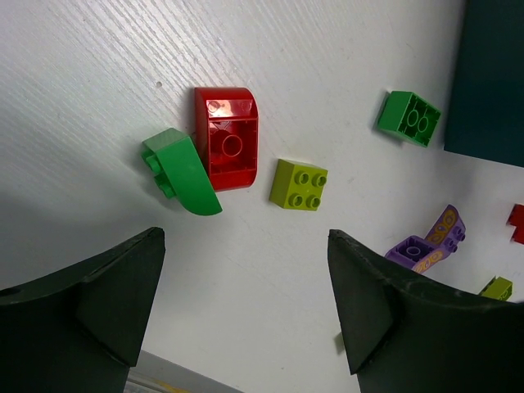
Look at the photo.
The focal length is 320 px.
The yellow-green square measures 3.7 centimeters across.
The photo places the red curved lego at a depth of 18.2 centimeters.
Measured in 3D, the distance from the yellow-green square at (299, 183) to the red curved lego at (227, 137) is 6.2 centimeters.
